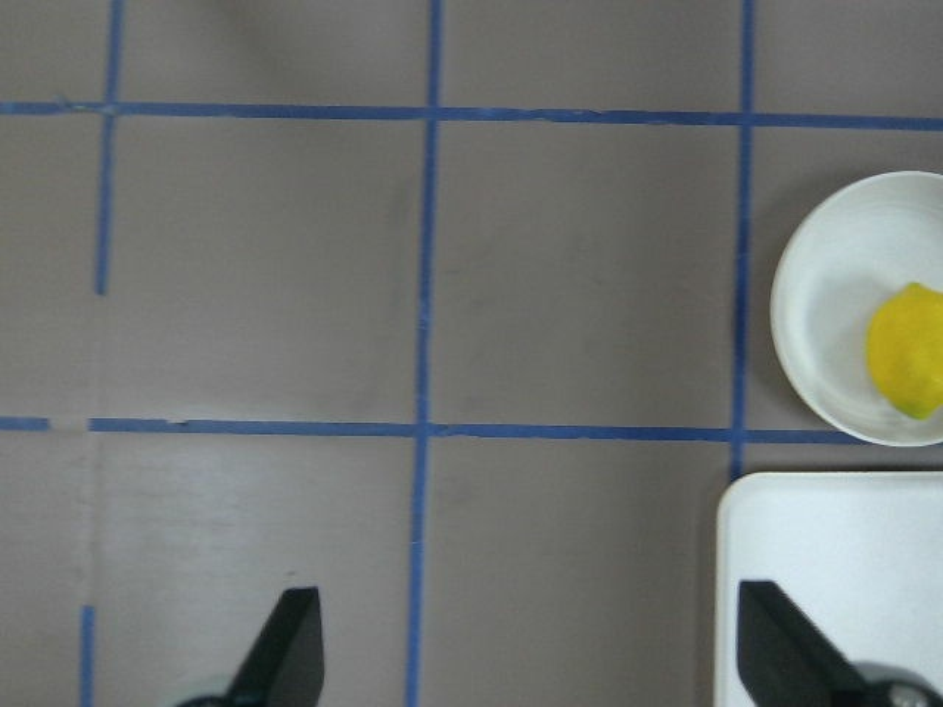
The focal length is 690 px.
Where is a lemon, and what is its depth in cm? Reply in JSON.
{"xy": [905, 332], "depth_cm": 46.5}
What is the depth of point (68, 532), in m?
0.514
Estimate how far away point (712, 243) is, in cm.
51.4
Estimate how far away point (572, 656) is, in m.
0.515
